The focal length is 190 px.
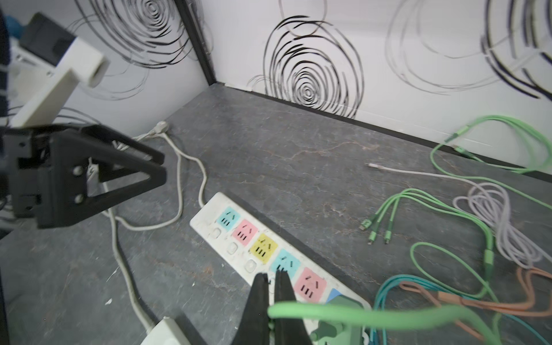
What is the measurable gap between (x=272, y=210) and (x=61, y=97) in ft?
1.016

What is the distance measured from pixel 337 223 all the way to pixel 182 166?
390mm

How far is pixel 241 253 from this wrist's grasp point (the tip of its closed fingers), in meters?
0.226

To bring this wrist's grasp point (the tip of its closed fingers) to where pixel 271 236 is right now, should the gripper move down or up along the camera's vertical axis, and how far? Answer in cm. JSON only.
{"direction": "down", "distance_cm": 4.9}

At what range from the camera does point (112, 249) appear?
0.385m

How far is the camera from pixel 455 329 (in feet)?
0.768

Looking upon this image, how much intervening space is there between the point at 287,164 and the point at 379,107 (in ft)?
0.855

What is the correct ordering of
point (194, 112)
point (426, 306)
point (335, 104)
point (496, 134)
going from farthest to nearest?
point (194, 112), point (335, 104), point (496, 134), point (426, 306)

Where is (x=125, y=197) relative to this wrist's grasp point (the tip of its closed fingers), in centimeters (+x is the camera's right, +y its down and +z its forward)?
(-12.8, -2.9, 7.8)

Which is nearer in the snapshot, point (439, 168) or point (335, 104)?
point (439, 168)

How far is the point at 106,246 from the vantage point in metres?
0.391

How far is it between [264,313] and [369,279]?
0.914ft

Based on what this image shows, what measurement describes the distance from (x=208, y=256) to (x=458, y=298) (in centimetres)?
36.7

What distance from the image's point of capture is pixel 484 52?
0.307 meters

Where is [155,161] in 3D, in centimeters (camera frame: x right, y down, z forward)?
(-15.7, -1.2, 26.5)

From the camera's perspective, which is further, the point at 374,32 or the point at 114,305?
the point at 374,32

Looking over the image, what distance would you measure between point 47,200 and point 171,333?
22.1 cm

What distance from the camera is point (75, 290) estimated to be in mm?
348

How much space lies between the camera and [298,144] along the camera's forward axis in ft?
1.543

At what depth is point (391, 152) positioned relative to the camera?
0.408m

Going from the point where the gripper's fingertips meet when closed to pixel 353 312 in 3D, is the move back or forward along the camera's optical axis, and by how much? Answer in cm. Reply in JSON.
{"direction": "back", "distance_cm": 4.3}

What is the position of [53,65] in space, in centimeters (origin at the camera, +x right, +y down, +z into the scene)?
(-17.8, -8.1, 15.8)

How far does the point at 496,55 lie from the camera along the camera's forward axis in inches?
11.88

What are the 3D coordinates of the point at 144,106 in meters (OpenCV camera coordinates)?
(-0.424, -0.204, 0.652)

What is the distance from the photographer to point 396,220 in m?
0.323

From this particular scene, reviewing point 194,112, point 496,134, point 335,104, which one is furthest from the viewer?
point 194,112
